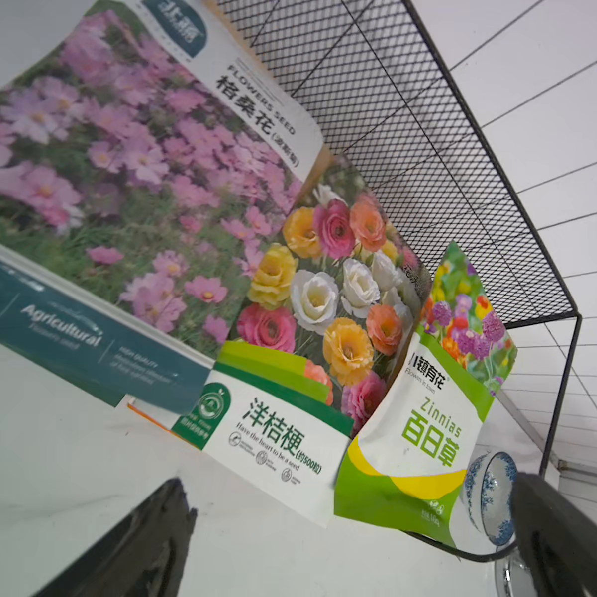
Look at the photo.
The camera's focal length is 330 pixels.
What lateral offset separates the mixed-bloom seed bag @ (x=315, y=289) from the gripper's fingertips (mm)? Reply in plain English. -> Compared with the fingertips, the mixed-bloom seed bag @ (x=315, y=289) sits off to the side by 12 mm to the left.
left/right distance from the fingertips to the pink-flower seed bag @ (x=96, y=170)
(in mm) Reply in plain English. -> For the fingers to line up with the pink-flower seed bag @ (x=96, y=170), the hand should shift 93 mm to the left.
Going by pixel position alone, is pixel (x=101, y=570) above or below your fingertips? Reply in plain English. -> In the picture, pixel (x=101, y=570) is below the fingertips.
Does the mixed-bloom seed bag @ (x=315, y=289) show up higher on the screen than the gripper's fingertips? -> Yes.
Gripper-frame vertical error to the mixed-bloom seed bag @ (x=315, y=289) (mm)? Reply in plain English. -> In tool coordinates, the vertical delta from the gripper's pointing axis to the mixed-bloom seed bag @ (x=315, y=289) is 5 mm up.
